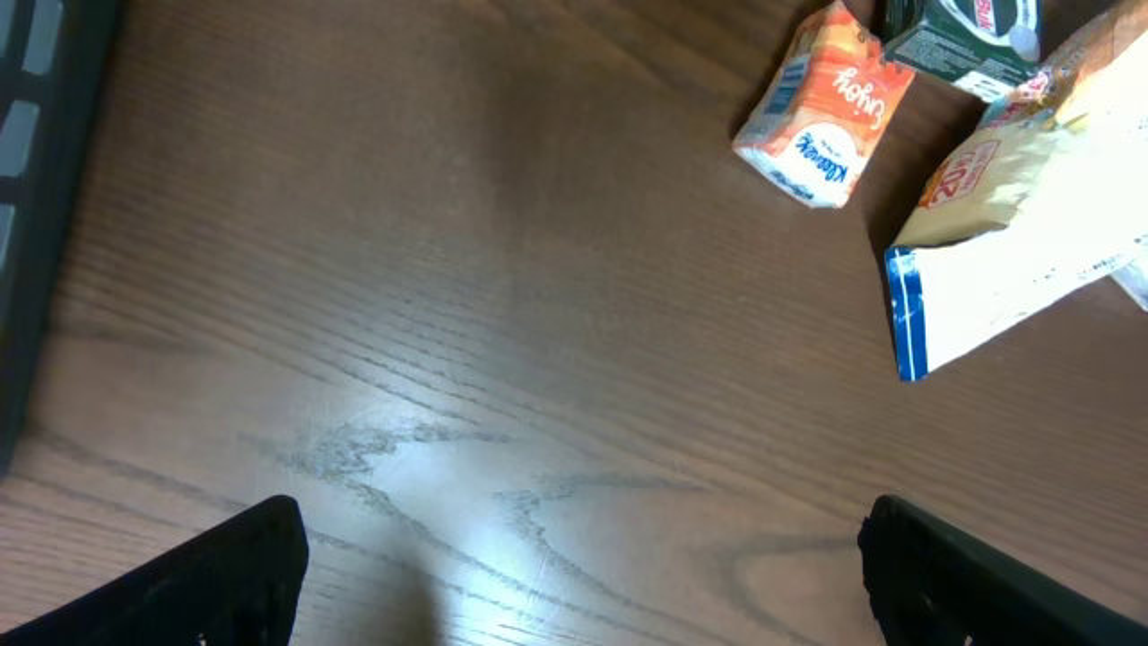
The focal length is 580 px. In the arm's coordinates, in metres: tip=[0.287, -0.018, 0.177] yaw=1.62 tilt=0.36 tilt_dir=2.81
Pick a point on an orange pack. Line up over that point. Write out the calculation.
Orange pack: pixel (808, 140)
Where the gripper would land: (520, 349)
Gap right in the image ≈ 0.120 m
Gap up in the image ≈ 0.094 m
Image right, in the arm's axes = (cos(yaw), sin(yaw)) = (cos(1.62), sin(1.62)) = (-0.049, 0.999)
Image up, in the arm's axes = (-sin(yaw), cos(yaw)) = (-0.999, -0.049)
Move = gap right × image right + gap up × image up = 0.120 × (-0.049, 0.999) + 0.094 × (-0.999, -0.049) = (-0.100, 0.115) m
Goal = tip + move = (0.287, -0.018) + (-0.100, 0.115) = (0.187, 0.097) m
Length of the move = √((-0.100)² + 0.115²) = 0.152 m
Already lined up (within 0.02 m)? 0.152 ≥ 0.02, so no
